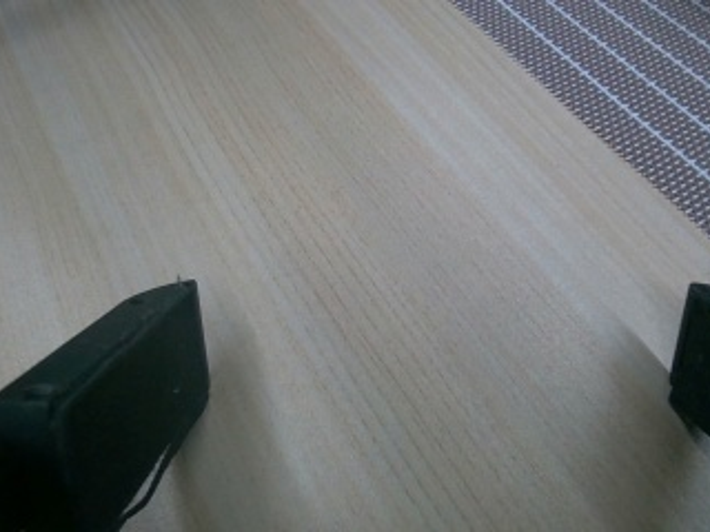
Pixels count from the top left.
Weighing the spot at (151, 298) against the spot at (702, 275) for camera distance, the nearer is the spot at (151, 298).
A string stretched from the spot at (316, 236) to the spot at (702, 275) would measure 3.4 inches.
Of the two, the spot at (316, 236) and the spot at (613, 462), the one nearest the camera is the spot at (613, 462).
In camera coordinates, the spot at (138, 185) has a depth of 4.9 inches.
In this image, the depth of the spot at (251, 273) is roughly 4.3 inches.
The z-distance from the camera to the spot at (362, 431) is 3.7 inches.
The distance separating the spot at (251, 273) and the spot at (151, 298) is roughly 1.3 inches.
